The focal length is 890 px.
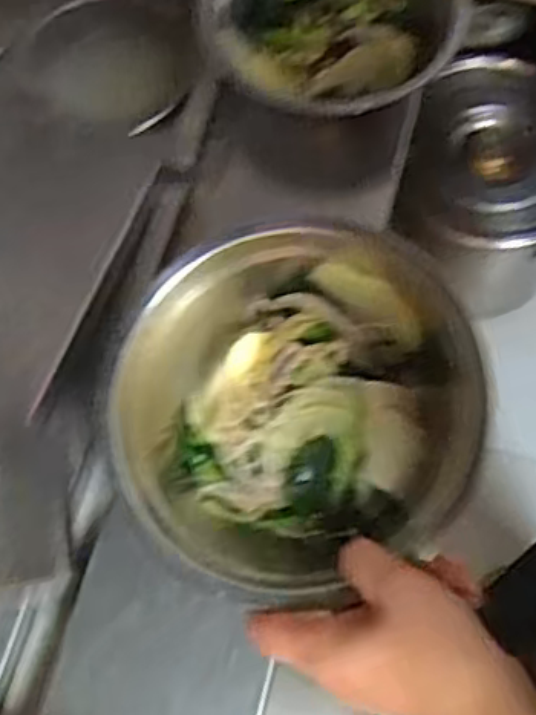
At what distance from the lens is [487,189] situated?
117.4 cm

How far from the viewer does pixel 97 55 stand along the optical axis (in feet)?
2.46

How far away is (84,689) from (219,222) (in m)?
0.33

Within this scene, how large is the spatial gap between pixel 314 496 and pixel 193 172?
295 mm

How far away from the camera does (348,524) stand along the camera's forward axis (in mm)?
476

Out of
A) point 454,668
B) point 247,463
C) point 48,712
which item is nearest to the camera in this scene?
point 454,668

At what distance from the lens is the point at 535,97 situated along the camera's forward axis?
3.876 feet

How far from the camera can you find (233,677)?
55.2 centimetres

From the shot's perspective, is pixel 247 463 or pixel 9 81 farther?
pixel 9 81

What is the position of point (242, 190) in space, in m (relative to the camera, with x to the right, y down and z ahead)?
(-0.019, -0.129, 0.679)

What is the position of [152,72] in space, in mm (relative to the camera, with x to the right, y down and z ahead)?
(-100, -246, 753)

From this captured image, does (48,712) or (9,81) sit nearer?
(48,712)

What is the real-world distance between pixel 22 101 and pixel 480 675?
1.871 feet

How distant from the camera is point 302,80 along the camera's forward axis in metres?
0.64

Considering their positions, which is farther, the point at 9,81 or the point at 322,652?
the point at 9,81

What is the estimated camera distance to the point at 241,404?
47.5cm

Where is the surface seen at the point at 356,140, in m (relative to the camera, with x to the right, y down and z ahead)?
(0.068, -0.169, 0.676)

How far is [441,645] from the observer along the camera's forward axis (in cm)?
37.3

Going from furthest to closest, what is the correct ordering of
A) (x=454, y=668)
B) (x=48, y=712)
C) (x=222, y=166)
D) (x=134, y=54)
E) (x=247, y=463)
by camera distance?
(x=134, y=54) → (x=222, y=166) → (x=48, y=712) → (x=247, y=463) → (x=454, y=668)

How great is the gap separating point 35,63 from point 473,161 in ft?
2.12

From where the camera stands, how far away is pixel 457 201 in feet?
3.86

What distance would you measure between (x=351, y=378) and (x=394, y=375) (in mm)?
44

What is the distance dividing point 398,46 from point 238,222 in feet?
0.59
